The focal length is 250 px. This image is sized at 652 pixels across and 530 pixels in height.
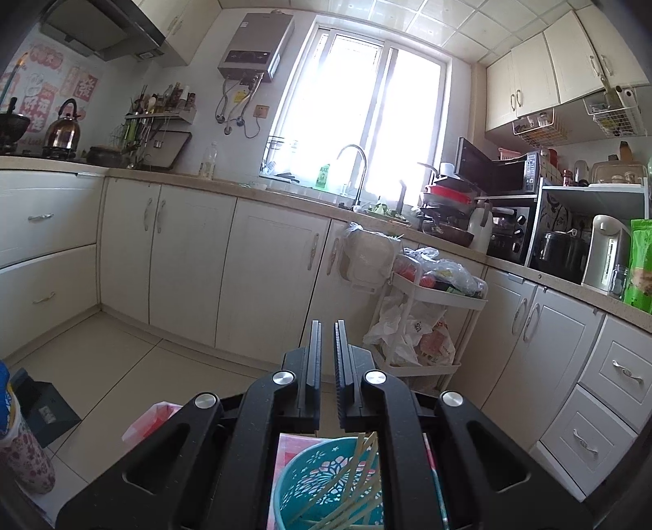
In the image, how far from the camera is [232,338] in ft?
3.376

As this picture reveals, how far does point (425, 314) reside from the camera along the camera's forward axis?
2.592ft

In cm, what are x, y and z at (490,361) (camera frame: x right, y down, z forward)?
(69.0, 40.0, 81.6)

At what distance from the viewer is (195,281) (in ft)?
3.169

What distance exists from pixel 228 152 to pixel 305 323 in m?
1.110

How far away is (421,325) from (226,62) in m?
1.751

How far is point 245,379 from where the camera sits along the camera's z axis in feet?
3.258

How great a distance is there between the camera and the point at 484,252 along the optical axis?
110.6 cm

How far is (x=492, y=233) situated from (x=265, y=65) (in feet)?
5.335

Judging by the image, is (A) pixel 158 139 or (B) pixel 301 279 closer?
(B) pixel 301 279

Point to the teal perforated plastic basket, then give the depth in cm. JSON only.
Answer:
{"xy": [318, 477], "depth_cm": 16.8}

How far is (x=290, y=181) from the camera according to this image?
1437mm

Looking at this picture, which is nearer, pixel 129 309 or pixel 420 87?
pixel 129 309

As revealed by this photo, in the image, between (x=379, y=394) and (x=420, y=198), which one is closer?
(x=379, y=394)

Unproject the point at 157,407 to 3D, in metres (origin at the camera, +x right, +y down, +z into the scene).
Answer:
(-0.300, 0.256, 0.324)

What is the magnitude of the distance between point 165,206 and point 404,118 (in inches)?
61.77

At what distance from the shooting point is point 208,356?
1.054 m

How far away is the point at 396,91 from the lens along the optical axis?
4.717 ft
